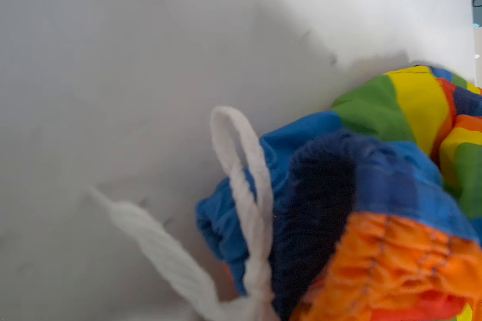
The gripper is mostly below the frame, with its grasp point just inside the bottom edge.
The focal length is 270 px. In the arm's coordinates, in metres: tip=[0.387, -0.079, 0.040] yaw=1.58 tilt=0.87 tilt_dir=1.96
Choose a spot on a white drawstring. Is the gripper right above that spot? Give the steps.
White drawstring: pixel (254, 310)
Where the gripper would land: (231, 279)
Gap right in the picture ≈ -0.015 m (measured in the arm's xy plane; from this camera angle, the point appears right of the landing spot)
Gap up in the picture ≈ 0.011 m (measured in the arm's xy plane; from this camera angle, the point appears below the landing spot)
Picture right, in the arm's axes = (cos(yaw), sin(yaw)) = (cos(1.58), sin(1.58)) = (-0.009, 1.000)
Picture up, in the arm's axes = (-sin(yaw), cos(yaw)) = (-1.000, -0.009)
Move = gap right × picture right + gap up × picture up = -0.015 × (-0.009, 1.000) + 0.011 × (-1.000, -0.009) = (-0.011, -0.015) m
Goal = tip + move = (0.387, -0.079) + (-0.011, -0.015) = (0.376, -0.094) m
Length of the move = √((-0.011)² + (-0.015)²) = 0.019 m
Lined up (within 0.02 m)? 0.019 < 0.02, so yes
